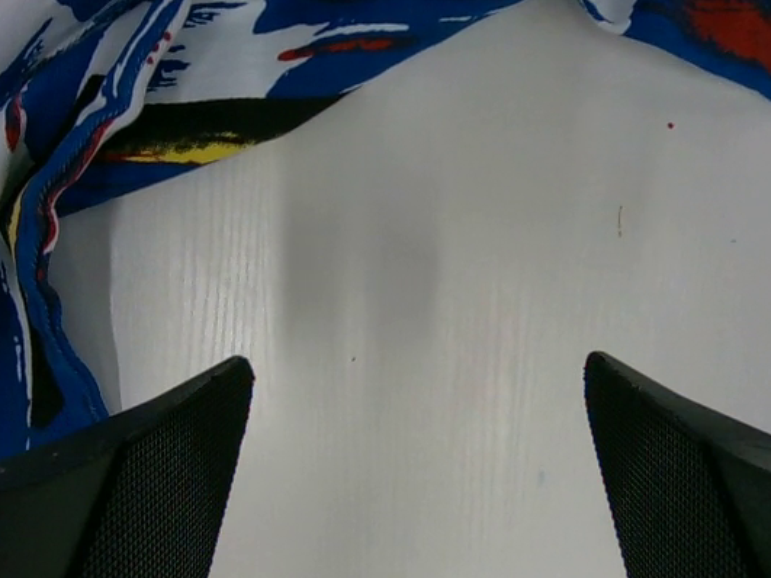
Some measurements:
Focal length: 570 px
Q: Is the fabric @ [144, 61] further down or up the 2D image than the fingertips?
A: up
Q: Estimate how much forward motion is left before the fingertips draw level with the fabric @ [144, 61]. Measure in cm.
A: 8.8
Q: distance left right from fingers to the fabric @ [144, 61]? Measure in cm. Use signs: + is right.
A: -8.4
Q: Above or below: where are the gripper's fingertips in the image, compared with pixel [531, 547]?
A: above
